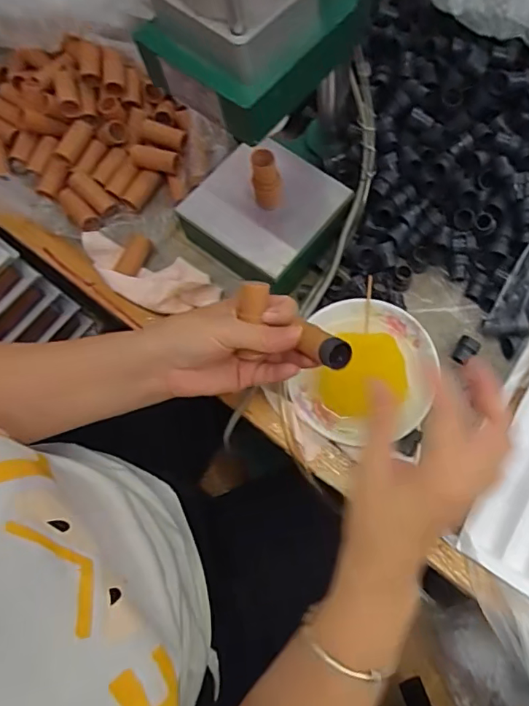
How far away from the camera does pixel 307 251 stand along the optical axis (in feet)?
1.539

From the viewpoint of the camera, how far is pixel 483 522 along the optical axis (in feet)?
1.235

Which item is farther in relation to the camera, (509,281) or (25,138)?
(25,138)

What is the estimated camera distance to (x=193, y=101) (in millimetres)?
332

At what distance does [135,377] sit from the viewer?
0.378 m

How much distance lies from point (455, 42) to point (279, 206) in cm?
24.2

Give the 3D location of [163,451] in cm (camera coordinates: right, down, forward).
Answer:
(-12.2, 12.8, 68.7)

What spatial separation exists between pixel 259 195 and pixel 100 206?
7.05 inches

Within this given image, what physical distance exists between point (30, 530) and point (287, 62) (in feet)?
0.963

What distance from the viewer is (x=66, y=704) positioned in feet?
0.718

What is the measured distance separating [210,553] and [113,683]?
364 millimetres

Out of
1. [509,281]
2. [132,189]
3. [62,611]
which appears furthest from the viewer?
[132,189]

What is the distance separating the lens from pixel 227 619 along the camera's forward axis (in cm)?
57.3

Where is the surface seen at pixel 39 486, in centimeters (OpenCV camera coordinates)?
(-11.7, 7.2, 29.6)

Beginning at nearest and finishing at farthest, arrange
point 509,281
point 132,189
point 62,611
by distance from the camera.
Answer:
point 62,611
point 509,281
point 132,189

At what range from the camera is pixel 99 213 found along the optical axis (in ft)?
1.789

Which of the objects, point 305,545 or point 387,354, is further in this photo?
point 305,545

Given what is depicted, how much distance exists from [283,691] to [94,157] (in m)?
0.523

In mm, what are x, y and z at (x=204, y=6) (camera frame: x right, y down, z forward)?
(-29, -189, 278)

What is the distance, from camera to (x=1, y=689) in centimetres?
21.1

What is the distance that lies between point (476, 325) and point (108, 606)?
1.248 ft

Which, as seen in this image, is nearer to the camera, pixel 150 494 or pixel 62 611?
pixel 62 611

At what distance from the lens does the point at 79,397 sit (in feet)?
1.268
